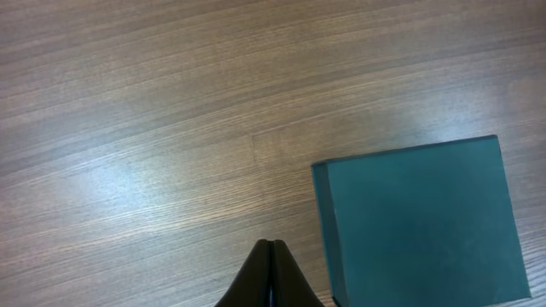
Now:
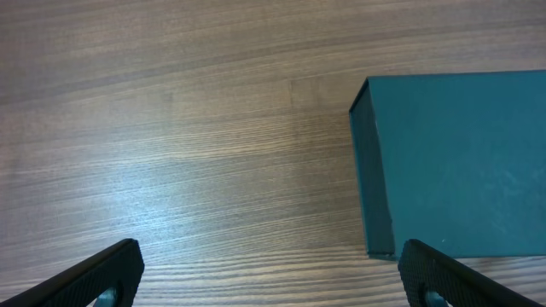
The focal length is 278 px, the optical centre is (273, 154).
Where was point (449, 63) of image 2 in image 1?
[406, 101]
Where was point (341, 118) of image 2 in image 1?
[304, 173]
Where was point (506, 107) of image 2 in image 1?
[450, 181]
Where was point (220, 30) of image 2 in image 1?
[169, 80]
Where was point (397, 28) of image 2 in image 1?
[356, 63]
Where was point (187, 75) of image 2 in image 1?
[142, 139]
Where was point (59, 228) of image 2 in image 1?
out of view
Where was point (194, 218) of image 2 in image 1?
[176, 288]
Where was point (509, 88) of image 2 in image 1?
[454, 161]
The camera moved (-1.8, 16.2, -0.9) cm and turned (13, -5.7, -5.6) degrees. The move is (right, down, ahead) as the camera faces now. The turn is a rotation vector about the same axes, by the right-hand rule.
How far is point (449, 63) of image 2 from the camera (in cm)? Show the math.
In image 1: (406, 101)
Lens distortion: small
Without the rotation = (406, 101) rotated by (-13, 5.7, 5.6) degrees = (442, 179)
Parallax in y = 179 − 63 = 116 px
Pixels from centre = 179 − 154 = 25 px
Depth = (focal length × move down − pixels from centre × move ahead) / parallax = (278 × 16.2 − 25 × (-0.9)) / 116 = (4503.6 − (-22.5)) / 116 = 4526.1 / 116 = 39.0 cm
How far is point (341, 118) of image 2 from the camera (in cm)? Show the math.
In image 1: (304, 173)
Lens distortion: small
Without the rotation = (304, 173) rotated by (-13, 5.7, 5.6) degrees = (329, 244)
Parallax in y = 244 − 118 = 126 px
Pixels from centre = 244 − 154 = 90 px
Depth = (focal length × move down − pixels from centre × move ahead) / parallax = (278 × 16.2 − 90 × (-0.9)) / 126 = (4503.6 − (-81)) / 126 = 4584.6 / 126 = 36.4 cm
